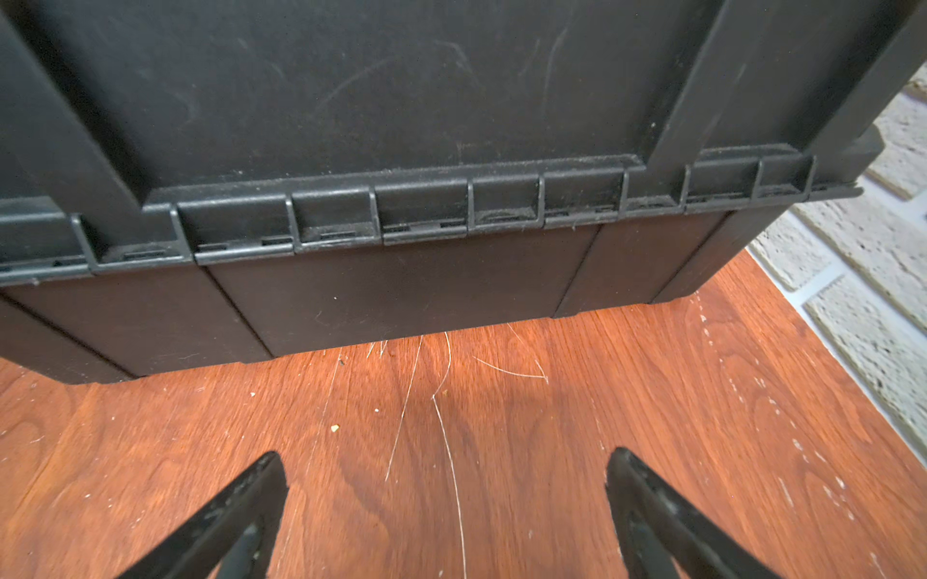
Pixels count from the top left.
The gap from the gripper tips to the black toolbox @ 285,177 is around 9.6 centimeters.
